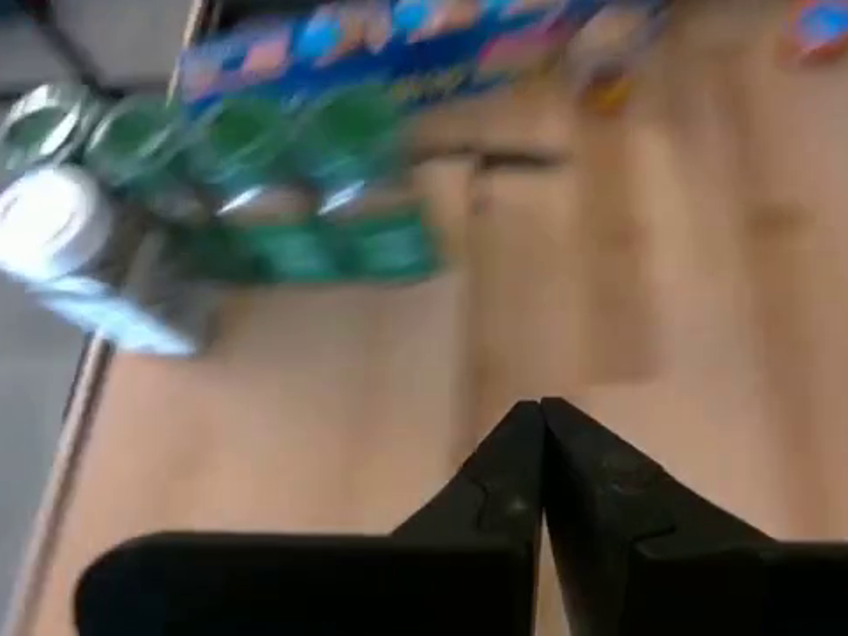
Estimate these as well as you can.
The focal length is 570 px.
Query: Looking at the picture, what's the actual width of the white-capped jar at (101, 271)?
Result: 5.5 centimeters
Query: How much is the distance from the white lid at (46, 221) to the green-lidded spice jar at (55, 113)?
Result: 5.5 centimeters
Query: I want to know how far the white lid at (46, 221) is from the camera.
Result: 21.5 centimeters
